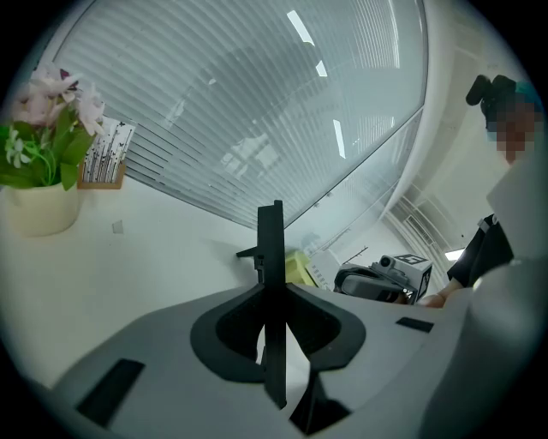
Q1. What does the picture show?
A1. A fisheye view past a gripper shows a white table with a flower pot, a few other items and a person at the right.

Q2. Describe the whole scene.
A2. A gripper with dark parts points over a white tabletop in a bright indoor space. A pot of pink and white flowers stands at the left beside a small card with a brown base, and a ribbed see-through partition rises behind the table. At the right, a person with a blurred face is near a dark device, with a yellow-green item close by.

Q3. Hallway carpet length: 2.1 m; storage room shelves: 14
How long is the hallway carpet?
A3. The hallway carpet is 2.1 m long.

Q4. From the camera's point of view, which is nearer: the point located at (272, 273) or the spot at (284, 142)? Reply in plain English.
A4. The point located at (272, 273) is in front.

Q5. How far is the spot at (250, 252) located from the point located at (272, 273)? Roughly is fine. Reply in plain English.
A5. 279 mm or so.

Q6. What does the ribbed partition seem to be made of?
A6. Ribbed glass or clear plastic

